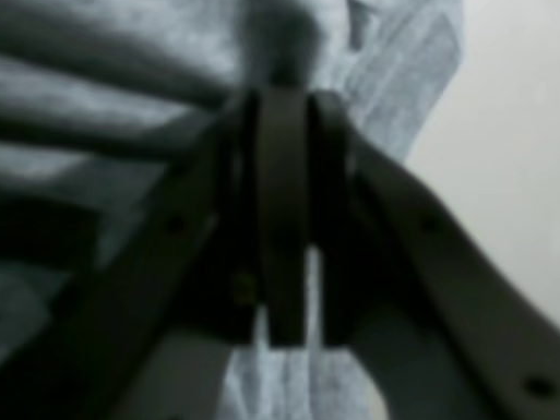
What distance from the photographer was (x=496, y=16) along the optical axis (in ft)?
0.606

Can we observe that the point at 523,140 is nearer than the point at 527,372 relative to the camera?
No

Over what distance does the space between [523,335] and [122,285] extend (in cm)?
4.6

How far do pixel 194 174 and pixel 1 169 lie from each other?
0.034 metres

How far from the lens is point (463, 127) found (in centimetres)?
18.5

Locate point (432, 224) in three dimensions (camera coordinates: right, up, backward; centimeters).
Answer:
(2.2, -0.2, -8.4)

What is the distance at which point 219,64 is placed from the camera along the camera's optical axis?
0.363 ft

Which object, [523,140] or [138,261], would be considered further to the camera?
[523,140]

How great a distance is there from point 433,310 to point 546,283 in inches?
7.03

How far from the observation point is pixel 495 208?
201 millimetres

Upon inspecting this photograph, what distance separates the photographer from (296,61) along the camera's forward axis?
0.114 metres

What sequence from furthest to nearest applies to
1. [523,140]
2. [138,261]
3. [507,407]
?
[523,140], [138,261], [507,407]

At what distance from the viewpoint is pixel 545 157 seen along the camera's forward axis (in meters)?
0.211

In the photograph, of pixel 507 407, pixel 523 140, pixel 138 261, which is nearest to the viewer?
pixel 507 407

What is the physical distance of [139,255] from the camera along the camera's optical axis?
0.256ft

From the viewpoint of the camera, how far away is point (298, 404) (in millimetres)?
154

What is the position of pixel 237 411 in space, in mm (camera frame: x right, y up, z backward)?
(-10, -47, -142)

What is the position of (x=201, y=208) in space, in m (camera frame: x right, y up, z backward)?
(-0.011, 0.000, -0.087)

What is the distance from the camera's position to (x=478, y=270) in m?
0.074

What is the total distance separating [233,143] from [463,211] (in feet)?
0.374

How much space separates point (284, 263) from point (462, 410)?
0.042 metres

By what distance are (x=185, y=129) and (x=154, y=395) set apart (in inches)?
2.30
